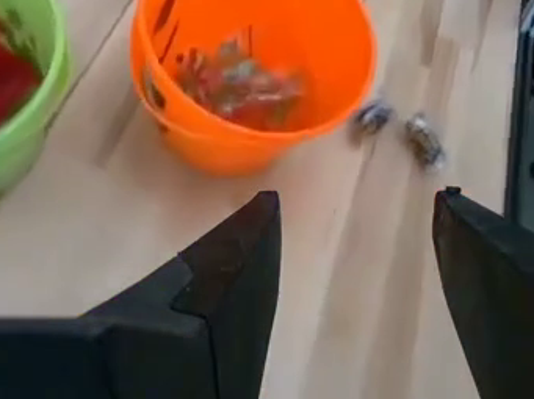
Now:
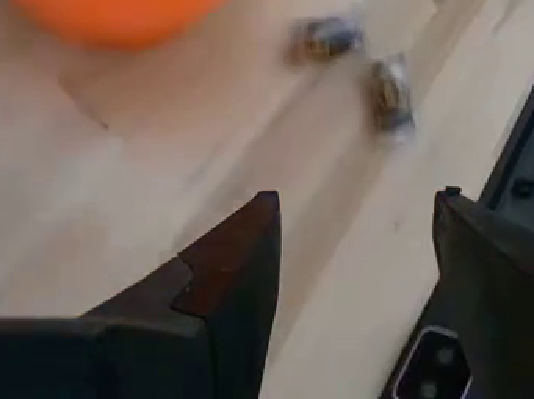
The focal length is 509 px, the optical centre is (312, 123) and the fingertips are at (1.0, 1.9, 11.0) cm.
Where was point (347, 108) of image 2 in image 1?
[399, 159]
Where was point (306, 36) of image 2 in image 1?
[358, 124]
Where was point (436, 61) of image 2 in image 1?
[443, 105]
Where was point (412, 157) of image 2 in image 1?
[450, 175]
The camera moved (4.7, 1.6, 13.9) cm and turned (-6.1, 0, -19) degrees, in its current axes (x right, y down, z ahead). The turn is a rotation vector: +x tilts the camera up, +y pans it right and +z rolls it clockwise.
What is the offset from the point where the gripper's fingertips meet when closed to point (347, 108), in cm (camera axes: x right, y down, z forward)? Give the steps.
Match in image 1: (399, 159)
Lens distortion: small
With the camera's turn undone = (399, 159) rotated by (6.1, 0, 19) degrees = (391, 132)
Disparity in x = 391 - 347 = 44 px
Pixels from centre = 391 - 312 = 79 px
Depth = (focal length * move right - pixels from centre * move ahead) / disparity = (509 * 4.7 - 79 * 13.9) / 44 = (2392.3 - 1098.1) / 44 = 1294.2 / 44 = 29.4 cm
Right of the camera = (x - centre x) * depth / focal length = (347 - 312) * 29.4 / 509 = 2.0 cm
Down from the camera = (y - centre y) * depth / focal length = (108 - 123) * 29.4 / 509 = -0.9 cm
From the fingertips = (right, down, depth) - fingertips = (2.0, -0.9, 29.4) - (1.0, 1.9, 11.0) = (1.0, -2.8, 18.4) cm
Would closing now pinch that exact spot? no
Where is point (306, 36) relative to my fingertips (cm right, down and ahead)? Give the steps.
Match in image 1: (358, 124)
Lens distortion: small
With the camera's turn undone = (358, 124) rotated by (6.1, 0, 19) degrees = (364, 86)
Disparity in x = 364 - 306 = 58 px
Pixels from centre = 364 - 312 = 52 px
Depth = (focal length * move right - pixels from centre * move ahead) / disparity = (509 * 4.7 - 52 * 13.9) / 58 = (2392.3 - 722.8) / 58 = 1669.5 / 58 = 28.8 cm
Right of the camera = (x - centre x) * depth / focal length = (306 - 312) * 28.8 / 509 = -0.3 cm
Down from the camera = (y - centre y) * depth / focal length = (36 - 123) * 28.8 / 509 = -4.9 cm
From the fingertips = (right, down, depth) - fingertips = (-0.3, -4.9, 28.8) - (1.0, 1.9, 11.0) = (-1.3, -6.8, 17.8) cm
Would closing now pinch that exact spot? no
